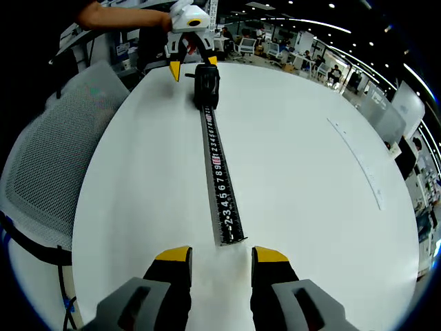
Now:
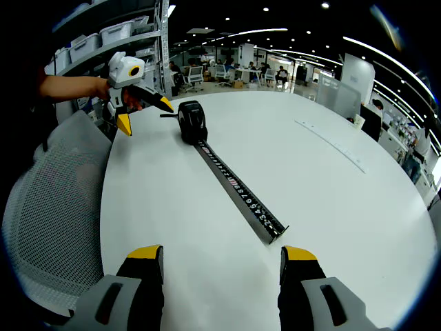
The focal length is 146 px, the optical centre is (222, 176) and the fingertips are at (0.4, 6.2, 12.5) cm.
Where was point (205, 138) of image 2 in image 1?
[214, 106]
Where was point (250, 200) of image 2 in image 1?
[224, 187]
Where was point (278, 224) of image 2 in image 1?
[239, 228]
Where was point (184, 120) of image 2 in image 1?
[196, 82]
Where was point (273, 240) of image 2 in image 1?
[223, 244]
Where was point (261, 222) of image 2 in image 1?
[221, 218]
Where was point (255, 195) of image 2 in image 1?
[231, 183]
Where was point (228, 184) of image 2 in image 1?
[209, 161]
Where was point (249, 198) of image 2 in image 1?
[223, 185]
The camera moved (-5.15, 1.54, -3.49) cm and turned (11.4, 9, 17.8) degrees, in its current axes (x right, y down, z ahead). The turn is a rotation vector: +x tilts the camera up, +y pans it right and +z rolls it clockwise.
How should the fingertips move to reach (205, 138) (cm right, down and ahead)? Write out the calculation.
Match in image 1: (214, 106)
Lens distortion: small
Corrected for the turn = (214, 106) rotated by (-11.4, -9, -17.8) degrees = (176, 146)
Disparity in x = 176 - 205 = -29 px
Pixels from centre = 176 - 222 = -46 px
Depth = (focal length · move right - pixels from centre · move ahead) / disparity = (146 · (-5.15) - (-46) · (-3.49)) / (-29) = (-751.9 - 160.54) / (-29) = -912.44 / (-29) = 31.5 cm
Right of the camera = (x - centre x) · depth / focal length = (205 - 222) · 31.5 / 146 = -3.7 cm
Down from the camera = (y - centre y) · depth / focal length = (138 - 176) · 31.5 / 146 = -8.2 cm
From the fingertips = (right, down, depth) - fingertips = (-3.7, -8.2, 31.5) - (0.4, 6.2, 12.5) = (-4.1, -14.4, 19.0) cm
If I closed now, would that point be between the fingertips? no
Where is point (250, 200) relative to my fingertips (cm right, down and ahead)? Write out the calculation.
Match in image 1: (224, 187)
Lens distortion: small
Corrected for the turn = (224, 187) rotated by (-11.4, -9, -17.8) degrees = (209, 219)
Disparity in x = 209 - 250 = -41 px
Pixels from centre = 209 - 222 = -13 px
Depth = (focal length · move right - pixels from centre · move ahead) / disparity = (146 · (-5.15) - (-13) · (-3.49)) / (-41) = (-751.9 - 45.37) / (-41) = -797.27 / (-41) = 19.4 cm
Right of the camera = (x - centre x) · depth / focal length = (250 - 222) · 19.4 / 146 = 3.7 cm
Down from the camera = (y - centre y) · depth / focal length = (200 - 176) · 19.4 / 146 = 3.2 cm
From the fingertips = (right, down, depth) - fingertips = (3.7, 3.2, 19.4) - (0.4, 6.2, 12.5) = (3.3, -3.0, 6.9) cm
If I closed now, would that point be between the fingertips? no
